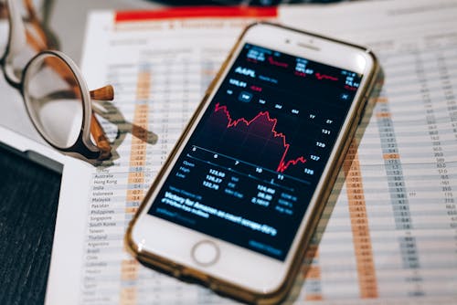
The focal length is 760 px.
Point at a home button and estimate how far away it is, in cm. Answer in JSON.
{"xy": [206, 253], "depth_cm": 32.0}
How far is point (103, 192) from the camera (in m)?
0.350
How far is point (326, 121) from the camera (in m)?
0.350
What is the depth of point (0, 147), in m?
0.372
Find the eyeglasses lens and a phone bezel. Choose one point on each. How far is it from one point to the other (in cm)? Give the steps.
Eyeglasses lens: pixel (54, 99), depth ~ 38.4 cm
Phone bezel: pixel (230, 254), depth ~ 32.0 cm
Difference in the image plane ~ 11.4 cm
Depth difference = 38.4 - 32.0 = 6.4 cm
Straight-line distance = sqrt(difference in the image plane**2 + depth difference**2) = sqrt(11.4**2 + 6.4**2) = 13.1 cm
